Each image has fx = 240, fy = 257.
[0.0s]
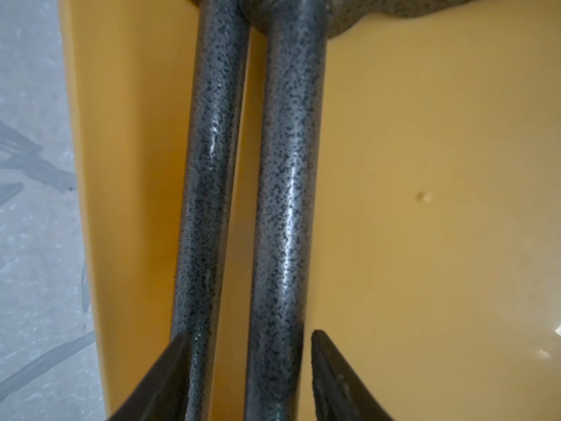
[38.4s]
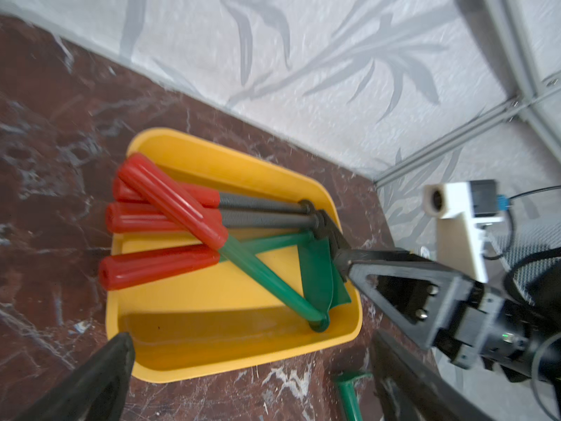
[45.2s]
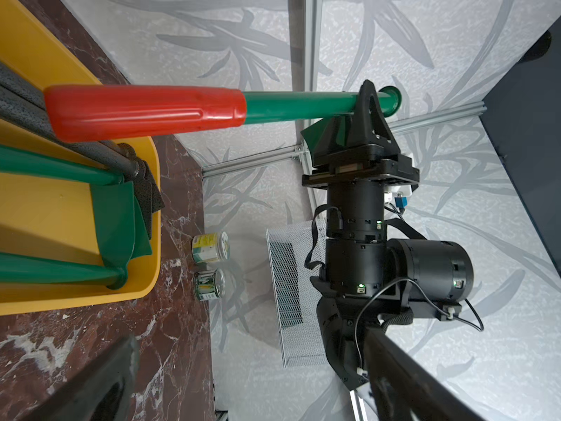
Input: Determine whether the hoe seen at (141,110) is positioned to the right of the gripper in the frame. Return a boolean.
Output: False
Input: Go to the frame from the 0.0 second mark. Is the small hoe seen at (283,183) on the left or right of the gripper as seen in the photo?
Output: Right.
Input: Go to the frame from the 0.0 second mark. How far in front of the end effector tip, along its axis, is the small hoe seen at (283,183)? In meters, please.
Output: 0.011 m.
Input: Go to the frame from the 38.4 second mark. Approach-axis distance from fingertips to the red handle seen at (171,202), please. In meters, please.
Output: 0.130 m.
